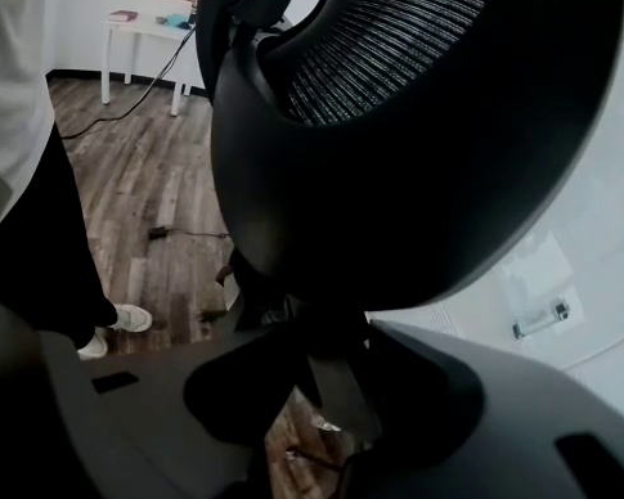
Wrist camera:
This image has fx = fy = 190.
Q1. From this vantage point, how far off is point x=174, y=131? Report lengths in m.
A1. Depth: 1.4m.

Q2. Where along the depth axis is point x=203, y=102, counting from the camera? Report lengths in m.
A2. I'd say 1.8m.

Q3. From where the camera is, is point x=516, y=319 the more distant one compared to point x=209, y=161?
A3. no

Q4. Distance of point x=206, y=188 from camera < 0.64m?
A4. no

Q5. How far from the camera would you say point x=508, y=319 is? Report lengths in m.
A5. Approximately 0.6m.

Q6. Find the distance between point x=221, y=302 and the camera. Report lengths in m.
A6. Its depth is about 1.0m.

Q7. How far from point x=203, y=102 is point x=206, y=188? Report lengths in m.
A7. Roughly 1.4m.

